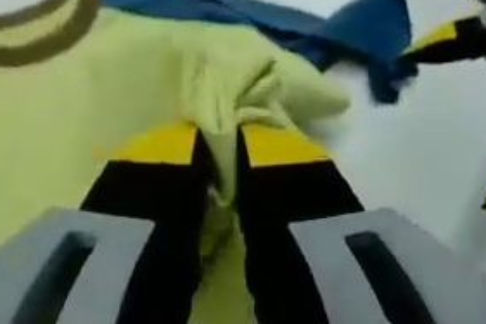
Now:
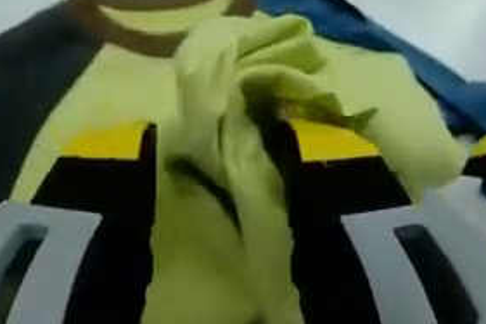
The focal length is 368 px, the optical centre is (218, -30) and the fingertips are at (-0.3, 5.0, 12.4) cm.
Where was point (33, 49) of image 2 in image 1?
out of view
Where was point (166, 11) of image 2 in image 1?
[24, 24]
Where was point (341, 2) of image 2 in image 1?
out of view
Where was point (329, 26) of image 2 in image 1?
[174, 8]
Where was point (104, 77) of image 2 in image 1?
out of view
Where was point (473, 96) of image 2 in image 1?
[339, 33]
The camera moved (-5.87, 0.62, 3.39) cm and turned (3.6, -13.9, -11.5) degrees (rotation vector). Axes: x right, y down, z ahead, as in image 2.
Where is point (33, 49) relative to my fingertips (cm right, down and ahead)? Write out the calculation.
Same point in image 1: out of view, so can't triangulate
Depth: about 19.7 cm
Right of the camera: about -11.0 cm
Down from the camera: about 4.7 cm
Offset = (right, down, depth) - fingertips = (-11.0, 4.7, 19.7) - (-0.3, 5.0, 12.4) = (-10.7, -0.3, 7.3) cm
Would the fingertips close on that exact spot? no
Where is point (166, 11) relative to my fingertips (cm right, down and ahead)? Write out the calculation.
Same point in image 1: (24, 24)
Lens distortion: too large to triangulate
Depth: about 25.7 cm
Right of the camera = (x - centre x) * depth / focal length = (166 - 218) * 25.7 / 368 = -3.6 cm
Down from the camera = (y - centre y) * depth / focal length = (11 - (-30)) * 25.7 / 368 = 2.9 cm
Offset = (right, down, depth) - fingertips = (-3.6, 2.9, 25.7) - (-0.3, 5.0, 12.4) = (-3.3, -2.1, 13.3) cm
Would the fingertips close on that exact spot? no
